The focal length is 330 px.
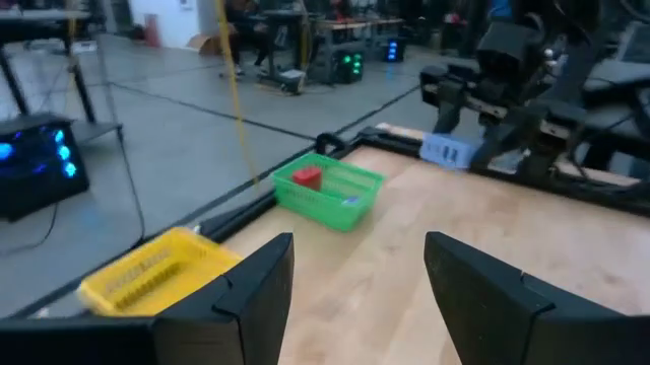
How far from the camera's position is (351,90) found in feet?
15.236

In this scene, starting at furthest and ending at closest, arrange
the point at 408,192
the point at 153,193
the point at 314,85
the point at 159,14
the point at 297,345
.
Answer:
the point at 159,14, the point at 314,85, the point at 153,193, the point at 408,192, the point at 297,345

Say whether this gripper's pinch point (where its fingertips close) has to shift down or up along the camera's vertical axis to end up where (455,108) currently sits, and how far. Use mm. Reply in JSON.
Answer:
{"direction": "up", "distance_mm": 109}

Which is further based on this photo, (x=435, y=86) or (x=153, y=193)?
(x=153, y=193)

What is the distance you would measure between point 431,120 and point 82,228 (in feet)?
10.487

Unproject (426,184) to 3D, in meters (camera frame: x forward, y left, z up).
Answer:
(0.633, -0.189, 0.004)

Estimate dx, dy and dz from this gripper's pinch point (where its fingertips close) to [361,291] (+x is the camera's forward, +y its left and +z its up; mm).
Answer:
(284, -30, -107)

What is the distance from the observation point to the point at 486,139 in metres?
0.347

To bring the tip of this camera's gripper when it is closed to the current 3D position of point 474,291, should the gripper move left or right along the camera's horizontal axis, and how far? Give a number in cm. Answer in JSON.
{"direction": "right", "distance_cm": 2.4}

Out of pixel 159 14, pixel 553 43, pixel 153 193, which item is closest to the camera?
pixel 553 43

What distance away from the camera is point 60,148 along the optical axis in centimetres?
202.4

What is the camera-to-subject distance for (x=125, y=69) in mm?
4876

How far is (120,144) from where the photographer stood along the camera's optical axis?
275.6 cm

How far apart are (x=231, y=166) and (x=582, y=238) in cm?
231.3

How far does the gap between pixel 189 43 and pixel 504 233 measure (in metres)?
6.670

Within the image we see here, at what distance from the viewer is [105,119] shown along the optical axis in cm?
318.7

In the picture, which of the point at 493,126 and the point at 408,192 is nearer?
the point at 493,126

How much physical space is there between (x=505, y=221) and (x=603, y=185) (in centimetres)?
25.1

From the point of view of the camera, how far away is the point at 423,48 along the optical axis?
16.947 ft

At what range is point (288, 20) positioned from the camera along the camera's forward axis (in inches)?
169.94

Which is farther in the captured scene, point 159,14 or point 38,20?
point 159,14

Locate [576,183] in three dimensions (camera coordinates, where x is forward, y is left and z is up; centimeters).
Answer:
(61.6, -47.0, 0.6)

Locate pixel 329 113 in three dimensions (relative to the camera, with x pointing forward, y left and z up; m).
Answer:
(3.727, -0.020, 0.826)

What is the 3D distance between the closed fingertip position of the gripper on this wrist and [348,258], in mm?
345

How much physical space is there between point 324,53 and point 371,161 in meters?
4.370

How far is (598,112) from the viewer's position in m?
0.873

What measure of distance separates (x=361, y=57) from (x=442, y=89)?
473.3 cm
